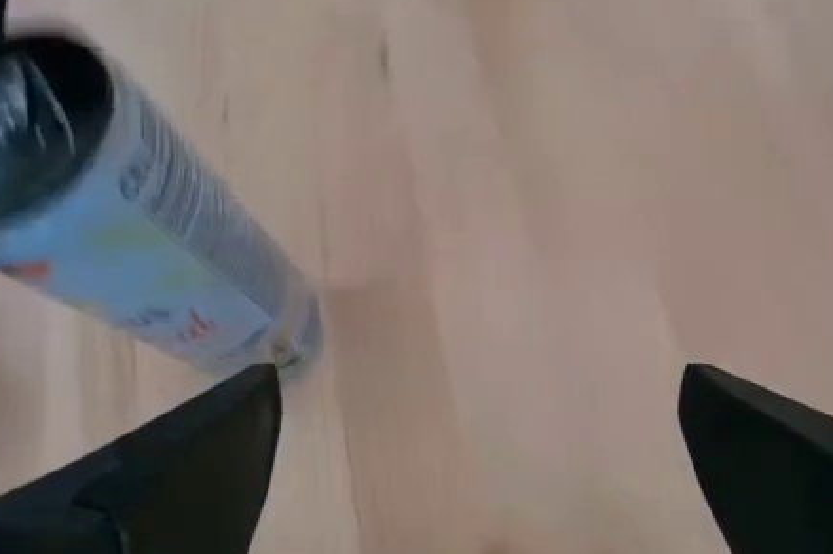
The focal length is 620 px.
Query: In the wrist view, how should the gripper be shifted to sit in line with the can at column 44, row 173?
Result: 92 mm left, 35 mm up
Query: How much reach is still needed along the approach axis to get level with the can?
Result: 36 mm
